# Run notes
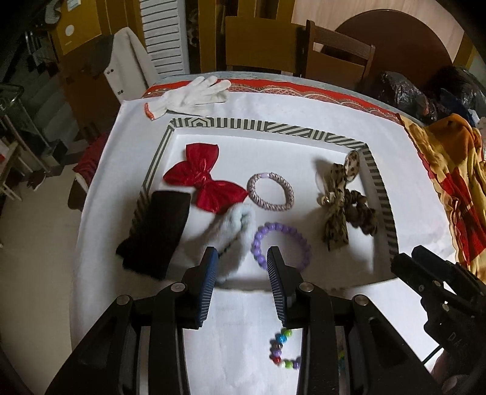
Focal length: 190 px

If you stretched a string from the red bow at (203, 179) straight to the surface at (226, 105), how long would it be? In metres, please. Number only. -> 0.198
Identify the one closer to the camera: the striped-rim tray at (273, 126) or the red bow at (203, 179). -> red bow
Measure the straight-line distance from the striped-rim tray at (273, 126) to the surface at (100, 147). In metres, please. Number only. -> 0.879
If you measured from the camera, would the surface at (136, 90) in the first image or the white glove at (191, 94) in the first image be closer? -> white glove at (191, 94) in the first image
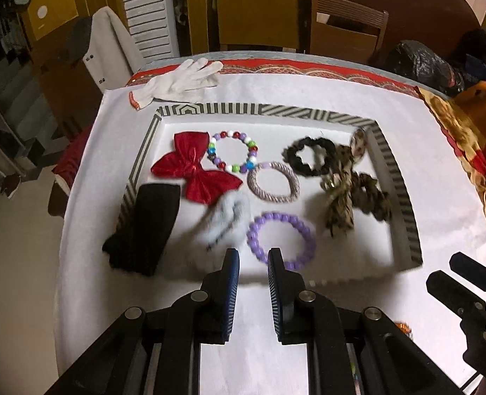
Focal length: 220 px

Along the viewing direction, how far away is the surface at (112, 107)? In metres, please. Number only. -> 0.341
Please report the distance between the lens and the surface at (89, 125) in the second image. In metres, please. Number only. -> 0.797
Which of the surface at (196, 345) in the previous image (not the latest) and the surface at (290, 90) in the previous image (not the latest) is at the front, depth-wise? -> surface at (196, 345) in the previous image (not the latest)
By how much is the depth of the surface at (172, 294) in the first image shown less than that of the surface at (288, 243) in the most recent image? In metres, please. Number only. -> 0.151
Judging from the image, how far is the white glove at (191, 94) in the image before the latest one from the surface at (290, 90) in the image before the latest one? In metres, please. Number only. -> 0.236
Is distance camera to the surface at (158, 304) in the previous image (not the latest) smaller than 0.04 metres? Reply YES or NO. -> NO
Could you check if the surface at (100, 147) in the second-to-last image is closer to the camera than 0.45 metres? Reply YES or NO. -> NO
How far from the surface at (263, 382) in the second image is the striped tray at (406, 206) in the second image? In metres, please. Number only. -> 0.257
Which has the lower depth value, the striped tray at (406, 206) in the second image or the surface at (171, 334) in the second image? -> surface at (171, 334) in the second image
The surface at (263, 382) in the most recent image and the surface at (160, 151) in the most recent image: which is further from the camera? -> surface at (160, 151) in the most recent image
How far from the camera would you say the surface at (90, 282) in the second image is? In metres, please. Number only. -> 0.195
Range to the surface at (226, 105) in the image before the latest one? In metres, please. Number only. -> 0.332
